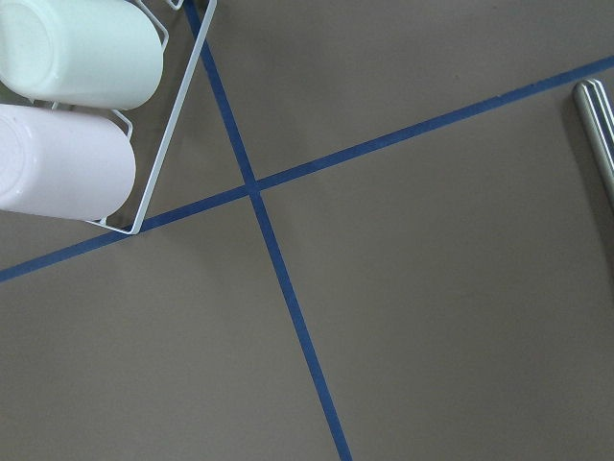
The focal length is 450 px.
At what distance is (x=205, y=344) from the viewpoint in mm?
395

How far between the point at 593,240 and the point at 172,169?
378mm

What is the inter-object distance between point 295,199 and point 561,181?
235mm

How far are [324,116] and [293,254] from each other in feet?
0.412

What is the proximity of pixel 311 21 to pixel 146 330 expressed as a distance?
313 mm

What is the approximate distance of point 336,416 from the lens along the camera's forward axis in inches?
15.40

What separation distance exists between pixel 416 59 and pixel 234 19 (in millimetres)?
167

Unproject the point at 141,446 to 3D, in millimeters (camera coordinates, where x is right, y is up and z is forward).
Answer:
(-147, -188, 393)

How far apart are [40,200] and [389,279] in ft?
0.888

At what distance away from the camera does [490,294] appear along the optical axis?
39.2 centimetres

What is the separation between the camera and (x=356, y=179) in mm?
396

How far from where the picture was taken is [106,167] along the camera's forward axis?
283 millimetres

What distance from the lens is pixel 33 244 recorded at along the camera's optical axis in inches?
15.72

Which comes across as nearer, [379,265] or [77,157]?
[77,157]

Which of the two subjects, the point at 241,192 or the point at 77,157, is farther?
the point at 241,192

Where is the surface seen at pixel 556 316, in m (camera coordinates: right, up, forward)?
(0.218, -0.073, 0.390)

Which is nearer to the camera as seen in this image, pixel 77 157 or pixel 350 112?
pixel 77 157

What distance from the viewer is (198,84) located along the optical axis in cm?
40.1

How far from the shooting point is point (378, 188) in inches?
15.59

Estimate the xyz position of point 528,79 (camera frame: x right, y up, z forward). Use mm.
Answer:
(196, 137, 396)

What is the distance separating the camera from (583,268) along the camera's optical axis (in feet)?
1.282
